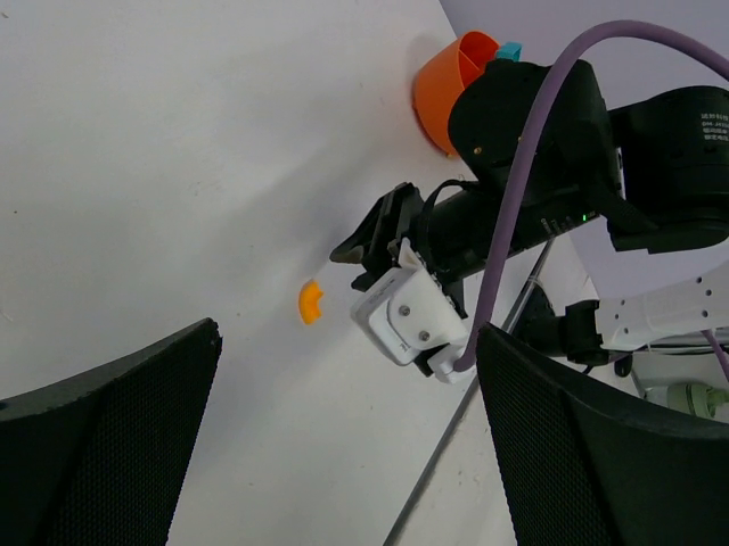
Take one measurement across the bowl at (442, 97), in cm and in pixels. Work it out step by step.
Physical size ≈ 14.5 cm
Edge pixels: (428, 138), (468, 32)
Apparent size = √((468 − 428)² + (138 − 32)²) = 113 px
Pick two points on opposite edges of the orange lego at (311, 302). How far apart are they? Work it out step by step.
Physical size ≈ 4.4 cm
Edge pixels: (311, 280), (311, 324)
Apparent size = 324 − 280 = 44 px
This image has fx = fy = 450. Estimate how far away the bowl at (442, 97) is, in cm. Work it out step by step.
Depth = focal length × physical size / apparent size = 450 × 14.5 / 113 = 57.7 cm
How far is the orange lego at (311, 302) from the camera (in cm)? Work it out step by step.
Depth = focal length × physical size / apparent size = 450 × 4.4 / 44 = 45.0 cm
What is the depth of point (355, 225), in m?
0.501
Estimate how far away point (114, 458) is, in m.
0.089
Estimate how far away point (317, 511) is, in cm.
40.8
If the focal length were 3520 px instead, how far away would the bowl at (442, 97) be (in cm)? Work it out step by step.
Depth = focal length × physical size / apparent size = 3520 × 14.5 / 113 = 451.7 cm
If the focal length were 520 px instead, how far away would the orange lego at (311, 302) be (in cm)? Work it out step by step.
Depth = focal length × physical size / apparent size = 520 × 4.4 / 44 = 52.0 cm
